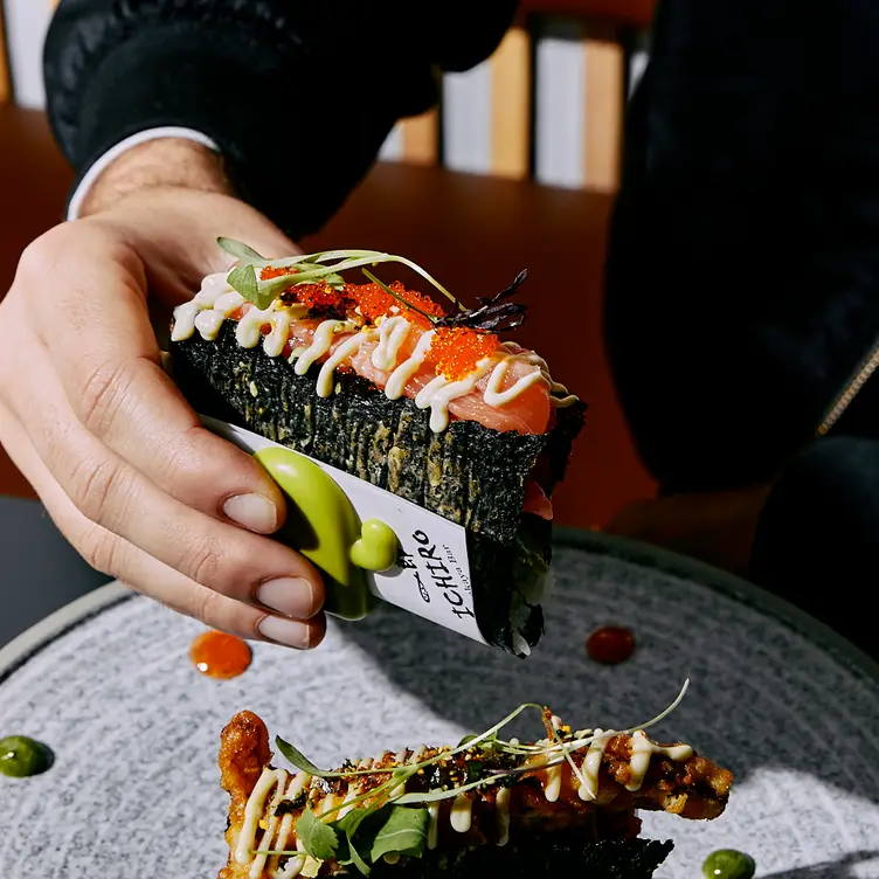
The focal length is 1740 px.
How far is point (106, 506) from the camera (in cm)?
39.7
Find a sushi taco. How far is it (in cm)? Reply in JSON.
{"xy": [462, 804], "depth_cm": 39.0}
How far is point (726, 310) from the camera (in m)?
0.630
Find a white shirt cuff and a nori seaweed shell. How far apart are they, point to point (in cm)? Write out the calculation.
White shirt cuff: pixel (124, 149), depth ~ 51.2 cm
Nori seaweed shell: pixel (395, 455), depth ~ 37.9 cm
Offset across the image ~ 12.2 cm
Depth offset = 51.2 - 37.9 = 13.3 cm
Straight-line distance = sqrt(offset across the image**2 + depth offset**2) = sqrt(12.2**2 + 13.3**2) = 18.0 cm
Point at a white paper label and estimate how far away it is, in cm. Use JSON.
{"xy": [419, 540], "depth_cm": 38.6}
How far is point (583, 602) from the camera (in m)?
0.490
